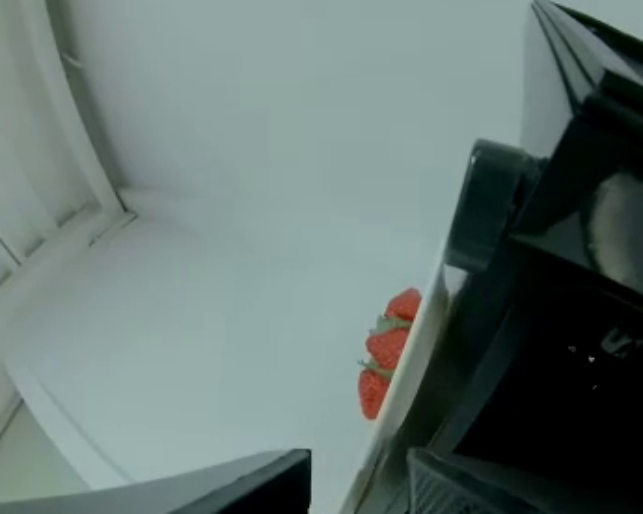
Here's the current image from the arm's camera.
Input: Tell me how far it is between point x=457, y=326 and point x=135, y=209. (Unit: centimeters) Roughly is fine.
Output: 191 centimeters
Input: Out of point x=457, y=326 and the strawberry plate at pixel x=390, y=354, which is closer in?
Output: Point x=457, y=326
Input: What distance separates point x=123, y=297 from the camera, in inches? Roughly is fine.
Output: 45 inches
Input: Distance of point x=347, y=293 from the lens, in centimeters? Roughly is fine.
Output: 100 centimeters
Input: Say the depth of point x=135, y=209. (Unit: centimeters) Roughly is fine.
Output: 158 centimeters
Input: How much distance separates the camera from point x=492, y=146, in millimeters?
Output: 63 millimeters
